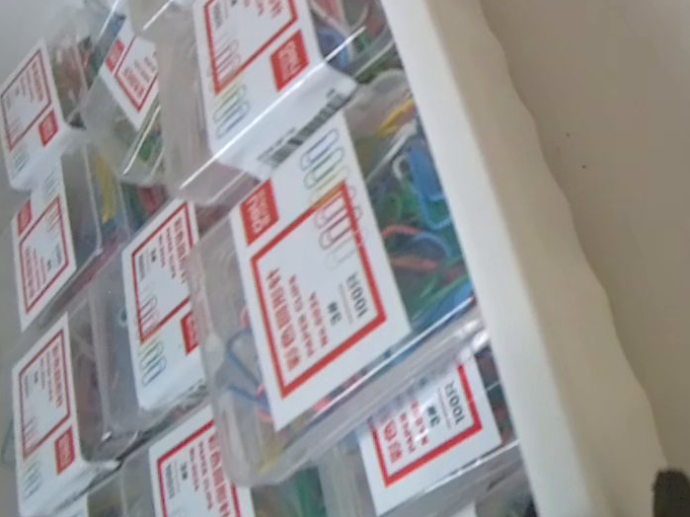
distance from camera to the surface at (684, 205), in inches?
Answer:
Approx. 5.2 inches
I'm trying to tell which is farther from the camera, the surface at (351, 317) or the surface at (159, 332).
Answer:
The surface at (159, 332)
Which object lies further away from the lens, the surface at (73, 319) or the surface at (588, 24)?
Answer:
The surface at (73, 319)
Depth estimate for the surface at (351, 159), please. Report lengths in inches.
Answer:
Approx. 6.2 inches
